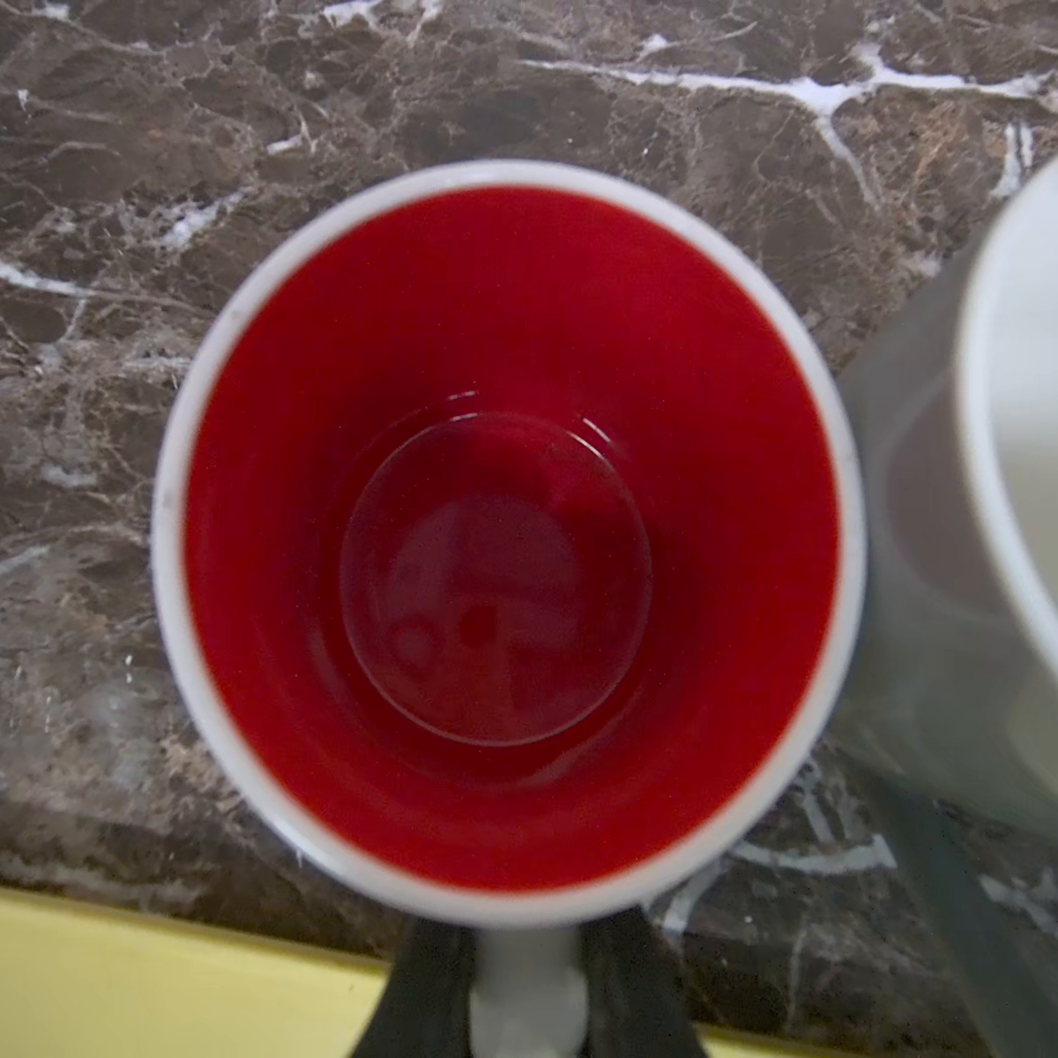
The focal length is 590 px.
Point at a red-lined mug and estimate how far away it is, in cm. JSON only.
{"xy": [510, 538], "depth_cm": 13.2}
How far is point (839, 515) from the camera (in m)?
0.070
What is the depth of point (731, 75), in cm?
20.0
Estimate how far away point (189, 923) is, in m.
0.129
